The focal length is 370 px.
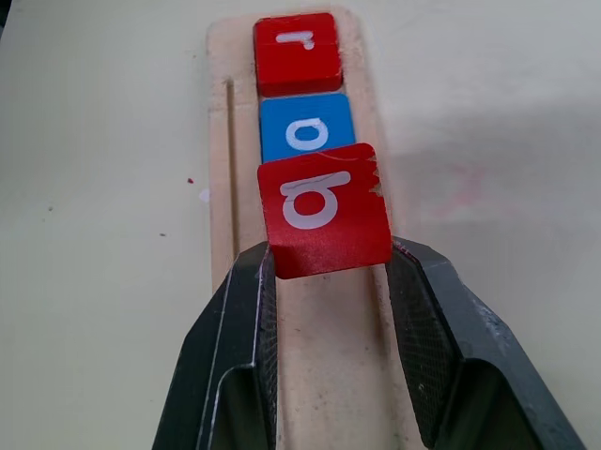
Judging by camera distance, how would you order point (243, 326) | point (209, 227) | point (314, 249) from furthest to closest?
point (209, 227), point (314, 249), point (243, 326)

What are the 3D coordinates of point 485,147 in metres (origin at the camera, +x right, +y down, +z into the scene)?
(0.063, -0.026, 0.122)

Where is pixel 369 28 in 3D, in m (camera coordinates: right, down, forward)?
(0.028, -0.075, 0.139)

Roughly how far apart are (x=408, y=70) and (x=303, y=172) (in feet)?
0.22

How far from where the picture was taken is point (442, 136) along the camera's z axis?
12.4 cm

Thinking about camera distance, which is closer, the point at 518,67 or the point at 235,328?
the point at 235,328

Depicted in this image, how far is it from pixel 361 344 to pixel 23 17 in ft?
0.64

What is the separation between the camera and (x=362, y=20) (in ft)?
0.46

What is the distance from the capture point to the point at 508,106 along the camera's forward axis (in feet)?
0.41

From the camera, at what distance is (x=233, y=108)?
132mm

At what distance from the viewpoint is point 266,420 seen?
65mm

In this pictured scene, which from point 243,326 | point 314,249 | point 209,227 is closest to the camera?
point 243,326

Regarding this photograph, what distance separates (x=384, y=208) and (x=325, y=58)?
6.9cm

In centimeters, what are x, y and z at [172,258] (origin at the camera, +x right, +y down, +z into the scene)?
(-4.0, 1.1, 12.0)

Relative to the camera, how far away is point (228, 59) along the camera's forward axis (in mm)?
139

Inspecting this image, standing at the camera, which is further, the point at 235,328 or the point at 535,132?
the point at 535,132

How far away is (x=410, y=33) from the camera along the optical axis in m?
0.14

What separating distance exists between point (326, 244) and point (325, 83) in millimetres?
67

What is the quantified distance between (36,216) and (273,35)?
10.8 centimetres

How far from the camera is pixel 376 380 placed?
0.330 ft

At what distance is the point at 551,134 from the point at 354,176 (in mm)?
77

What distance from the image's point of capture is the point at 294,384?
10.2 centimetres

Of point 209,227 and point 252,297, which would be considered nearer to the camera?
point 252,297
